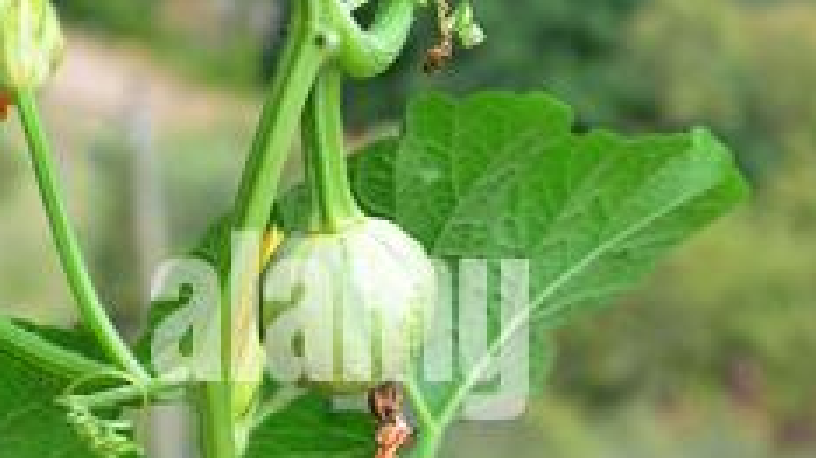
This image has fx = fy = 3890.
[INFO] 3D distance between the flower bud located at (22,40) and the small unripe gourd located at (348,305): 4.7 inches.
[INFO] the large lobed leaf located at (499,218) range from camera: 45.7 inches.
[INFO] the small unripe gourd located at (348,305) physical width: 1.9 inches.
